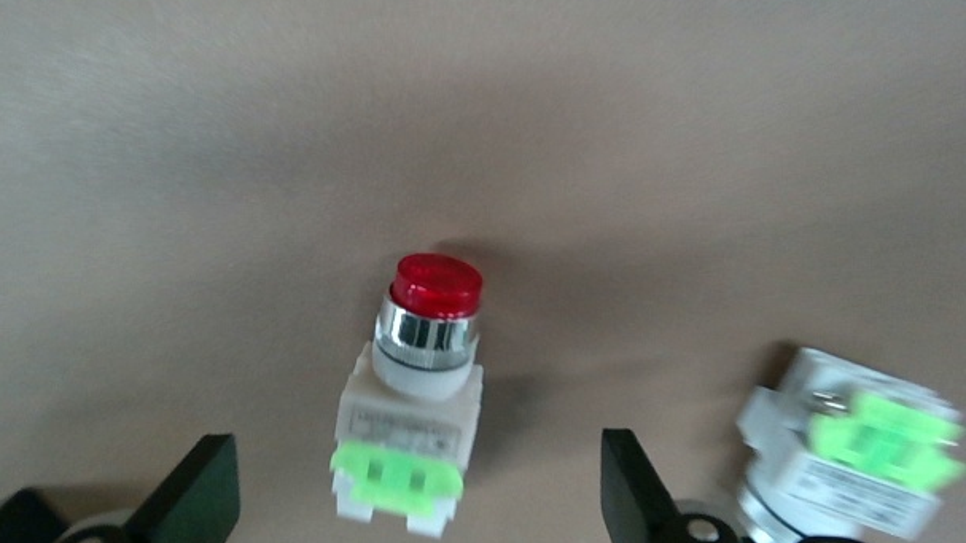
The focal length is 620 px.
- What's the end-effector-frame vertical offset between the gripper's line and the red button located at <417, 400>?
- 0.5 inches up
